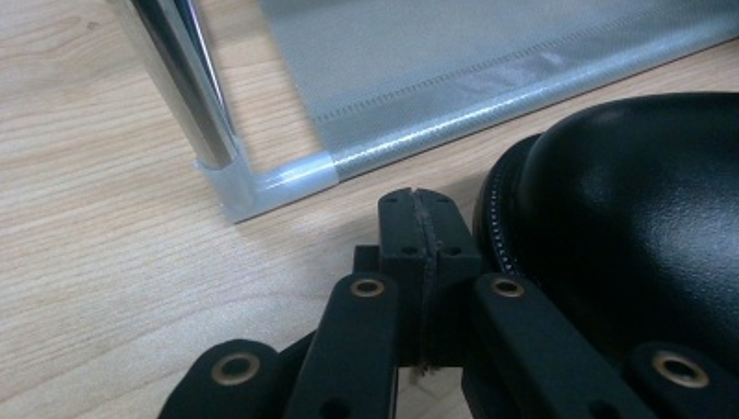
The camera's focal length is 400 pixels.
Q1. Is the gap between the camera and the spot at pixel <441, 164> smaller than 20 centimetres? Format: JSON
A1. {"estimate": true}

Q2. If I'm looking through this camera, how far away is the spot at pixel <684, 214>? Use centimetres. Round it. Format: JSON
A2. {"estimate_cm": 7}

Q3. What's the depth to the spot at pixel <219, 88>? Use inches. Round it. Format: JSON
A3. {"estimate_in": 6}

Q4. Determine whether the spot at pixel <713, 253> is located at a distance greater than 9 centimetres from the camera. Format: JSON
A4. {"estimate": false}

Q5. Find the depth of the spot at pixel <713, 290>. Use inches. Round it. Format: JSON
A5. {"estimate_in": 3}

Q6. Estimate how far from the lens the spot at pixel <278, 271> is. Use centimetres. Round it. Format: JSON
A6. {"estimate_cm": 12}

